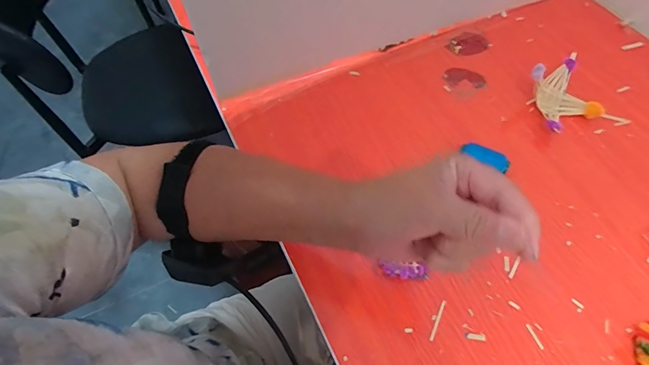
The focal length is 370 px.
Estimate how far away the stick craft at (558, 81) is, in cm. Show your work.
Endpoints: (570, 53), (625, 124)
Real size ≈ 11.2 cm
Size in pixels = √((625 − 570)² + (124 − 53)²) = 90 px
Depth = focal length × real size / size in pixels = 370 × 11.2 / 90 = 46.0 cm
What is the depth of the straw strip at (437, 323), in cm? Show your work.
Endpoints: (443, 300), (430, 341)
Real size ≈ 4.1 cm
Size in pixels = √((443 − 430)² + (341 − 300)²) = 43 px
Depth = focal length × real size / size in pixels = 370 × 4.1 / 43 = 35.3 cm
